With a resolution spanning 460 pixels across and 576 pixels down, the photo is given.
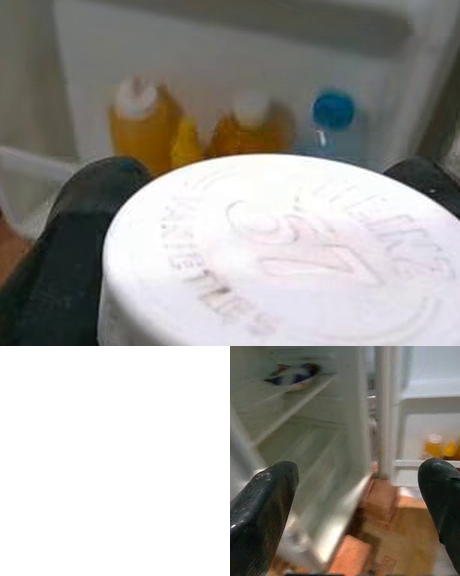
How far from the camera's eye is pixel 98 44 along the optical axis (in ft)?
1.683

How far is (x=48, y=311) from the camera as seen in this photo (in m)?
0.060

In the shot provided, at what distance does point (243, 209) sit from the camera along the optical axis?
0.223ft

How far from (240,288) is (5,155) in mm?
584

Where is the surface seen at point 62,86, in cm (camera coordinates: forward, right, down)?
(57.5, -16.2, -8.3)

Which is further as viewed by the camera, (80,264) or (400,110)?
(400,110)

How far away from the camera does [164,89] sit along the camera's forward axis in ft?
1.686

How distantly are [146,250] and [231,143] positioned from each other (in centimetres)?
40.9

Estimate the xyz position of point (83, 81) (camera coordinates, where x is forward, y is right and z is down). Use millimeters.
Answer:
(558, -138, -85)

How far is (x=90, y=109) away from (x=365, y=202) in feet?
1.772

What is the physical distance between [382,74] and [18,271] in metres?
0.379

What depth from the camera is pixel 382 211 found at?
70mm

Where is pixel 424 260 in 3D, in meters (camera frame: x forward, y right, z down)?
(0.064, 0.020, 0.009)

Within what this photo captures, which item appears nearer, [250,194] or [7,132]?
[250,194]

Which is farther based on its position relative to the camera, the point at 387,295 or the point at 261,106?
the point at 261,106

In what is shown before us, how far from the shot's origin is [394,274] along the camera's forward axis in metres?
0.062

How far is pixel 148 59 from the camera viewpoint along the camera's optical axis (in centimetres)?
50.1

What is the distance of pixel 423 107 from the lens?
37.4cm

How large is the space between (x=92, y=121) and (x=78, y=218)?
544 millimetres

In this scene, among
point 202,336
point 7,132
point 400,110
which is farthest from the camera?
point 7,132

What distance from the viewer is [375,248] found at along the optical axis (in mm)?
64

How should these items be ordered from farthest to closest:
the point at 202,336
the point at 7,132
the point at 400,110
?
the point at 7,132 > the point at 400,110 > the point at 202,336

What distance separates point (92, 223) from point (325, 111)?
1.264 feet
